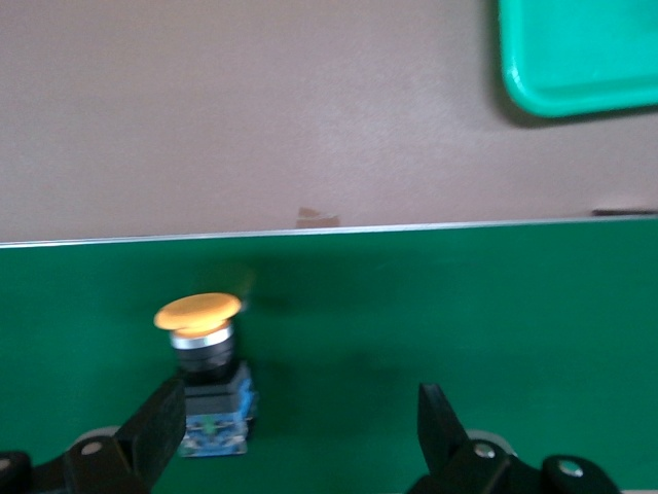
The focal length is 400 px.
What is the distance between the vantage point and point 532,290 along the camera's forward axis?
8.07 inches

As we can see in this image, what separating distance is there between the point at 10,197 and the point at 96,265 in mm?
135

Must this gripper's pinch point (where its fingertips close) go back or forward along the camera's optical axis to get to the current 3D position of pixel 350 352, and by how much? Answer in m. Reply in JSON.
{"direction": "forward", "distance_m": 0.048}

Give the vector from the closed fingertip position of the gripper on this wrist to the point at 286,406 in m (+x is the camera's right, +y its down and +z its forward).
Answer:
(-0.014, 0.026, 0.053)

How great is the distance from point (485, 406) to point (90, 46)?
13.23 inches

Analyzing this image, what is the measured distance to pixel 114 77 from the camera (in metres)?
0.270

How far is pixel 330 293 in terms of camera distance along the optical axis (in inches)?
8.23

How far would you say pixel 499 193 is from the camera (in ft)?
0.885

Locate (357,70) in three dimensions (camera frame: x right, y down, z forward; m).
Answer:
(0.017, -0.119, 0.264)

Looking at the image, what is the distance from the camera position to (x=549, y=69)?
25.7cm

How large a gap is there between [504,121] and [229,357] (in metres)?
0.226

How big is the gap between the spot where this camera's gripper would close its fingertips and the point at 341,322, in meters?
0.054

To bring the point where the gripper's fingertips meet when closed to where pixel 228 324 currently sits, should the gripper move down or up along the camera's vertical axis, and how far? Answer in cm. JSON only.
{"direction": "up", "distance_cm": 2.2}

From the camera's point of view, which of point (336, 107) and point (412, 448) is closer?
point (412, 448)

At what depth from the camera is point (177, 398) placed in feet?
0.470

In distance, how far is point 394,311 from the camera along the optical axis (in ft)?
0.685

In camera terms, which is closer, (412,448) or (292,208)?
(412,448)

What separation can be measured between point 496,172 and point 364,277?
5.13 inches

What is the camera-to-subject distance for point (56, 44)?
0.881 feet

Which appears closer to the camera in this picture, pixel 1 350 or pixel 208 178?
pixel 1 350

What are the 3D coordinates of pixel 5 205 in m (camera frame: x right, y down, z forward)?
(-0.235, -0.031, 0.284)

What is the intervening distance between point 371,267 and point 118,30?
0.235m

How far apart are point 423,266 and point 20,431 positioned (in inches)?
9.63

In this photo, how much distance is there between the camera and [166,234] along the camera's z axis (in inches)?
11.14

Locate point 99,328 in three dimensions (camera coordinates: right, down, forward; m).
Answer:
(-0.127, 0.044, 0.216)
